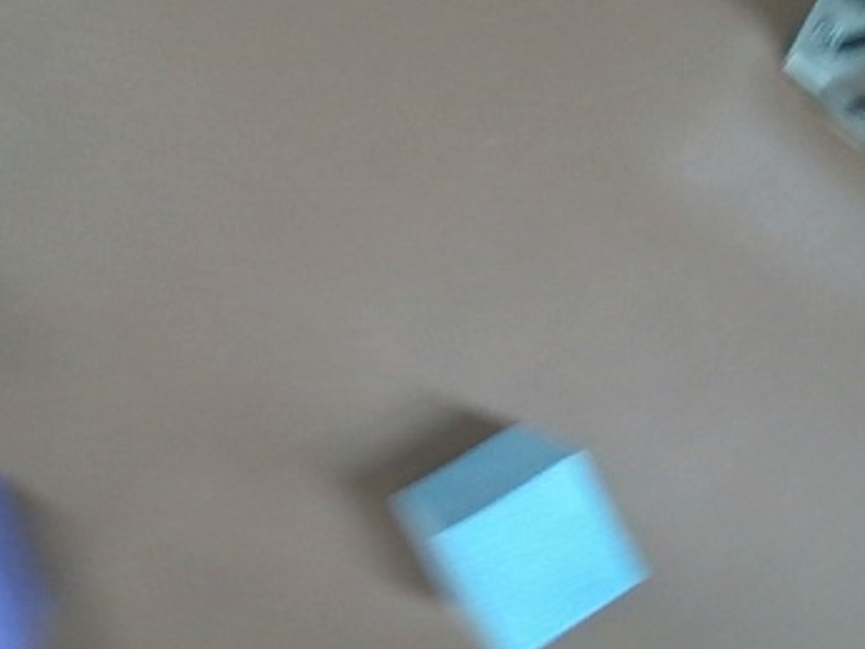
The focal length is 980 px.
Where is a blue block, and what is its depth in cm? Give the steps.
Position in the image: (515, 529)
Edge pixels: (472, 452), (575, 624)
Size in the image = sqrt((575 - 472)^2 + (624 - 452)^2) = 200 px
Real size ≈ 7.8 cm
Distance = focal length * real size / size in the image = 980 * 7.8 / 200 = 38.2 cm
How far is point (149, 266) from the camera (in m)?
0.371
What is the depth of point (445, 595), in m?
0.414
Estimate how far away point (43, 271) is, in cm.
36.3
